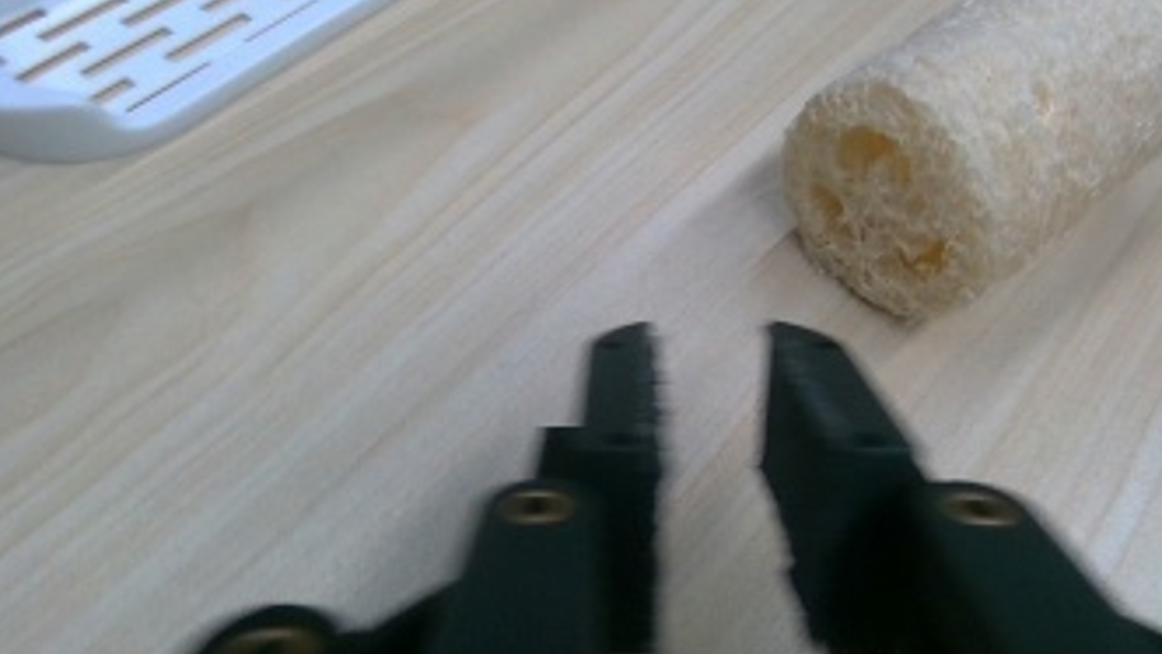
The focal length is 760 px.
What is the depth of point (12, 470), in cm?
13.1
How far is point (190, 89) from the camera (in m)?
0.171
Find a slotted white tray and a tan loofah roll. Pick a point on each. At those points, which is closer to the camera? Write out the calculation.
Slotted white tray: pixel (96, 26), depth ≈ 18.3 cm
Tan loofah roll: pixel (960, 145), depth ≈ 12.2 cm
Compare the depths: 12.2 < 18.3
Closer: tan loofah roll
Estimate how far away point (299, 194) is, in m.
0.164
